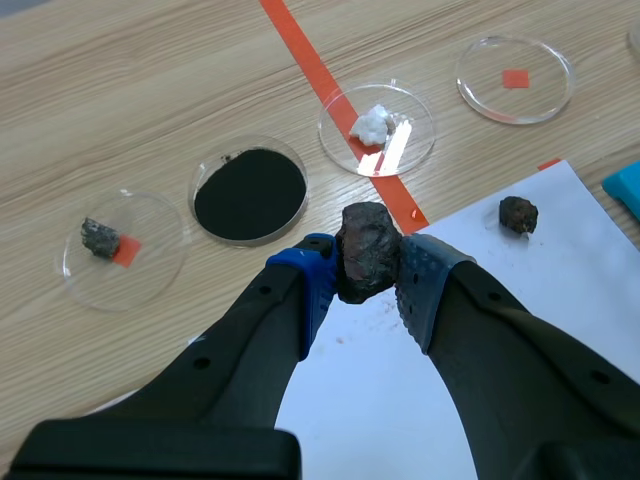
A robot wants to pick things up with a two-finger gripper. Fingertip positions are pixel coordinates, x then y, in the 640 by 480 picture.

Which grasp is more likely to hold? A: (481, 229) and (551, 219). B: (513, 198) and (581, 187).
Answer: A

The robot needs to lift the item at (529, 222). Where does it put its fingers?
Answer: [[475, 191], [558, 246]]

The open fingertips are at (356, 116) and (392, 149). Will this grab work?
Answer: Yes

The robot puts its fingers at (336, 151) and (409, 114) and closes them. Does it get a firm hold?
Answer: Yes

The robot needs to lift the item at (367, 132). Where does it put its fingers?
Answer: [[353, 115], [396, 150]]

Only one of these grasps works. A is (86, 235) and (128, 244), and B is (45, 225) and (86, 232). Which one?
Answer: A

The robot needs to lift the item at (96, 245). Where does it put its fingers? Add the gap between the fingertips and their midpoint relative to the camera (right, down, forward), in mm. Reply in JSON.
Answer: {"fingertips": [[84, 267], [127, 219]], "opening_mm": 43, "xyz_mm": [-155, -3, 279]}

